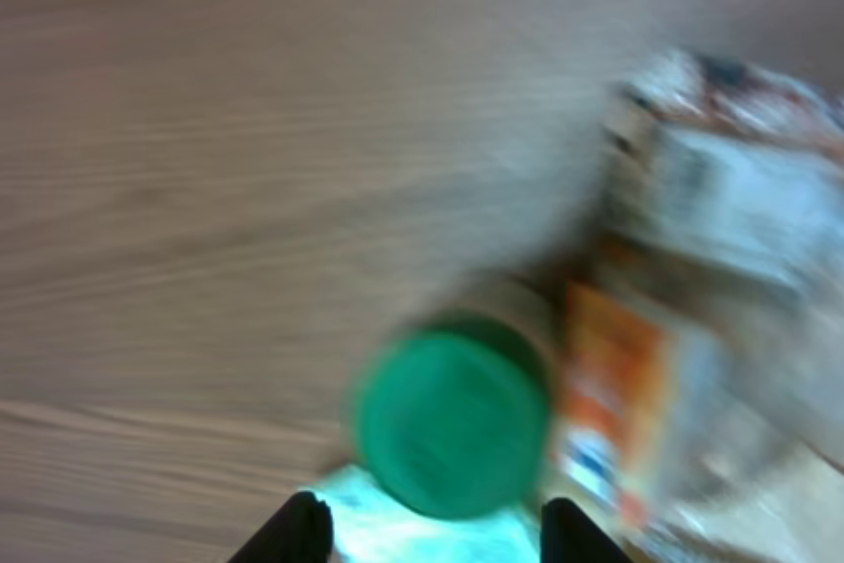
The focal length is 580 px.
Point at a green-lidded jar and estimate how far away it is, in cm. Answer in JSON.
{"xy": [455, 392], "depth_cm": 17.6}
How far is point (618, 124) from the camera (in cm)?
22.1
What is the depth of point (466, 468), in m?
0.184
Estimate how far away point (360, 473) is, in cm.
28.3
